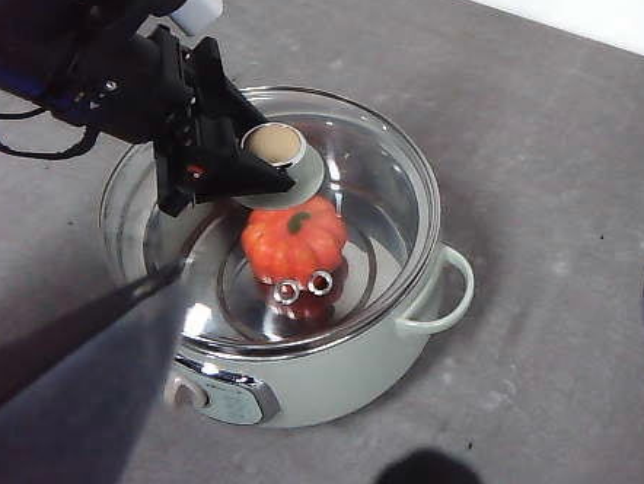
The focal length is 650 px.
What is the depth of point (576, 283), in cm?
60.9
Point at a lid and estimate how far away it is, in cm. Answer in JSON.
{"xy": [378, 182], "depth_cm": 57.2}
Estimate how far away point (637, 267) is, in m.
0.620
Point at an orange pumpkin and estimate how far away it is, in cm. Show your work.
Position in the image: (290, 244)
Endpoints: (246, 256), (345, 232)
Size in the image = √((345 - 246)² + (256 - 232)²) = 102 px
Physical size ≈ 8.0 cm
Distance = focal length × physical size / size in the image = 650 × 8.0 / 102 = 51.0 cm
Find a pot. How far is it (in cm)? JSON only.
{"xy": [267, 362], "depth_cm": 41.5}
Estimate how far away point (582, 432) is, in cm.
51.9
